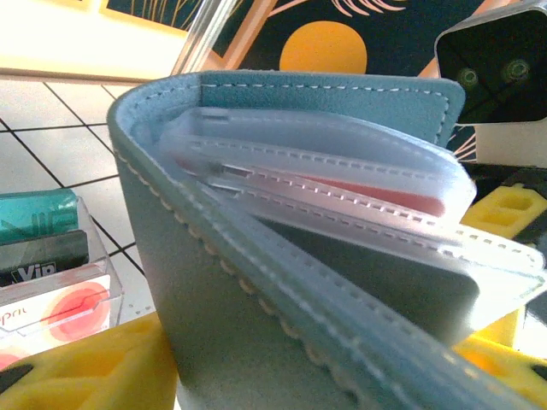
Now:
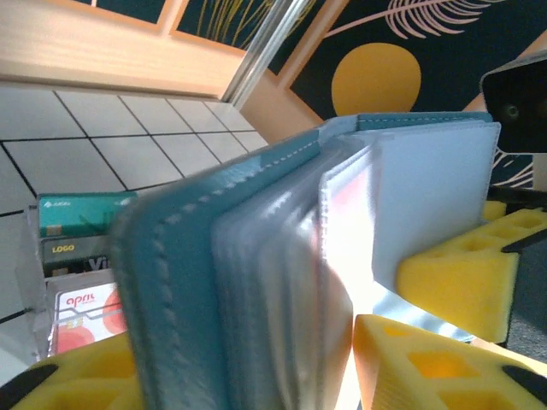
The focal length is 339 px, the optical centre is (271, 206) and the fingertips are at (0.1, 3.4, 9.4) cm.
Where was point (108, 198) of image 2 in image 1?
[38, 198]
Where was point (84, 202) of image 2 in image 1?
[6, 203]
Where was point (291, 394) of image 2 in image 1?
out of view
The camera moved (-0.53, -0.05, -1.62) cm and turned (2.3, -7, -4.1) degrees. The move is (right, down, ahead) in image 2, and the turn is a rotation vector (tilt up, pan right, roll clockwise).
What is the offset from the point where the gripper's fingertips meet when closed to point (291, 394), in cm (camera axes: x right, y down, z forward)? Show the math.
In image 1: out of view, so can't triangulate
Depth ≈ 7.7 cm
Right of the camera = (x - centre x) × depth / focal length = (291 - 271) × 7.7 / 339 = 0.5 cm
Down from the camera = (y - centre y) × depth / focal length = (394 - 206) × 7.7 / 339 = 4.3 cm
Offset = (right, down, depth) - fingertips = (0.5, 4.3, 7.7) - (0.1, 3.4, 9.4) = (0.4, 0.9, -1.7) cm
If I closed now, would that point be between the fingertips? yes
